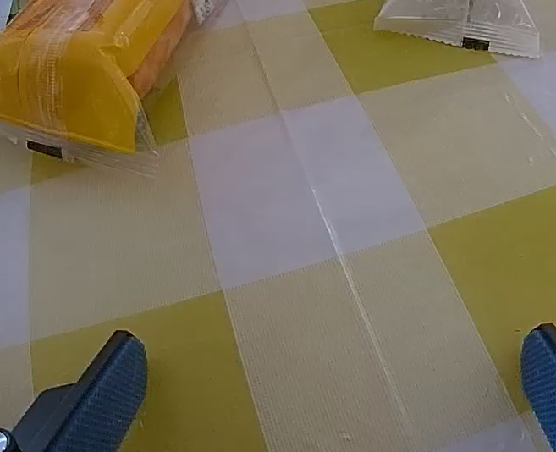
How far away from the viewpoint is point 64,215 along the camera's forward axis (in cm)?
15.5

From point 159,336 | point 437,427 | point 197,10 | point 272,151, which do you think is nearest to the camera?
point 437,427

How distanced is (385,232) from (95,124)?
0.09 metres

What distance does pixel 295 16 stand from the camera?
199 mm

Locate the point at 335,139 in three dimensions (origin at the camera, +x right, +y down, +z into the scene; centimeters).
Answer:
(1.8, -2.7, 16.0)

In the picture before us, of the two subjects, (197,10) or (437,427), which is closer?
(437,427)

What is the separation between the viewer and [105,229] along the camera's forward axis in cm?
15.0

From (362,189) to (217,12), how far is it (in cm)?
11.1

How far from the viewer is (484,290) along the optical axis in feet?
0.42

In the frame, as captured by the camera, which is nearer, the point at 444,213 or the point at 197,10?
the point at 444,213

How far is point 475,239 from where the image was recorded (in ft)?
0.44

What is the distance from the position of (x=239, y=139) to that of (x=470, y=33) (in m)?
0.10

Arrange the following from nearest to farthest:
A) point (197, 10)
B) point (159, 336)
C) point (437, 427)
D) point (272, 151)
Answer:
point (437, 427) < point (159, 336) < point (272, 151) < point (197, 10)

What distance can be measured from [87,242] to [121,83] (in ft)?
0.16

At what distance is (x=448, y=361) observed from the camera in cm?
11.8

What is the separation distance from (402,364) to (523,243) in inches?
1.94

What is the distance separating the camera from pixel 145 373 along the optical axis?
12.2 centimetres

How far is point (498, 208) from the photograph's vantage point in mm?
140

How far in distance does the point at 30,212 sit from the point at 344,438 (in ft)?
0.39

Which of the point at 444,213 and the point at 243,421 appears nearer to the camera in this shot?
the point at 243,421

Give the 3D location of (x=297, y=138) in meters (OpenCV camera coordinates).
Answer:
(0.006, -0.027, 0.162)

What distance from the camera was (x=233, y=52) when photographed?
0.19 metres

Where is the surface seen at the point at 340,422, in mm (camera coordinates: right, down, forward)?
(14, 46, 114)
